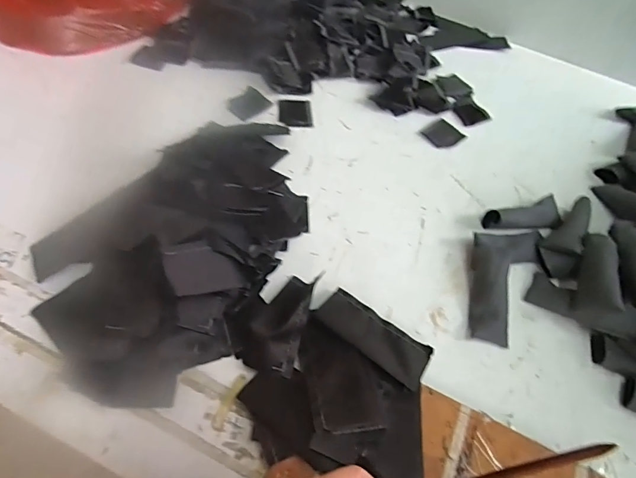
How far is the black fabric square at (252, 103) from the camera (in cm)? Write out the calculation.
Edges: (233, 115), (262, 94)
True span ≈ 5.1 cm
Span in the image = sqrt((262 - 233)^2 + (115 - 94)^2) = 36 px
Focal length ≈ 410 px
Distance from the camera = focal length * true span / span in the image = 410 * 5.1 / 36 = 58.1 cm
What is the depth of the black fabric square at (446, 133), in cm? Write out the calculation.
Edges: (419, 131), (466, 137)
True span ≈ 6.9 cm
Span in the image = sqrt((466 - 419)^2 + (137 - 131)^2) = 47 px
Distance from the camera = focal length * true span / span in the image = 410 * 6.9 / 47 = 60.2 cm
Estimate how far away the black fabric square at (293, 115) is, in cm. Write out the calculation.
Edges: (278, 113), (311, 113)
True span ≈ 4.8 cm
Span in the image = 311 - 278 = 33 px
Distance from the camera = focal length * true span / span in the image = 410 * 4.8 / 33 = 59.6 cm
